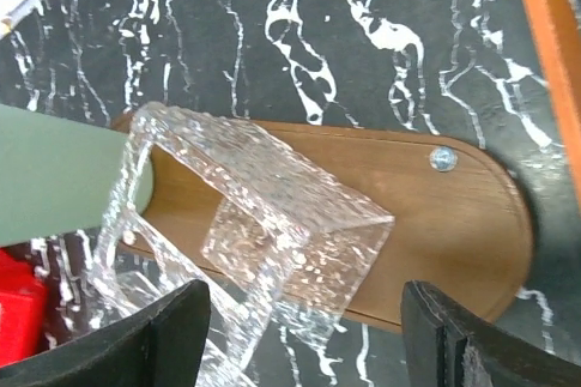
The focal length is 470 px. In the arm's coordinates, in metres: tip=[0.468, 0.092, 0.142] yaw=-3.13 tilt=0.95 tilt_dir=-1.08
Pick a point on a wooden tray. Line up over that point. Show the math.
Wooden tray: at (461, 237)
Spot straight below the gripper: (413, 258)
Gap right in the image ≈ 0.023 m
Gap up in the image ≈ 0.011 m
Image right, in the arm's axes = (cos(yaw), sin(yaw)) = (cos(-3.13), sin(-3.13)) = (-1.000, -0.012)
Image up, in the arm's axes = (-sin(yaw), cos(yaw)) = (0.012, -1.000)
Move = gap right × image right + gap up × image up = 0.023 × (-1.000, -0.012) + 0.011 × (0.012, -1.000) = (-0.023, -0.011) m
New position = tip + move = (0.468, 0.092) + (-0.023, -0.011) = (0.445, 0.081) m
Distance to move = √((-0.023)² + (-0.011)²) = 0.025 m
Lined up before the move (within 0.02 m)? 0.025 ≥ 0.02, so no
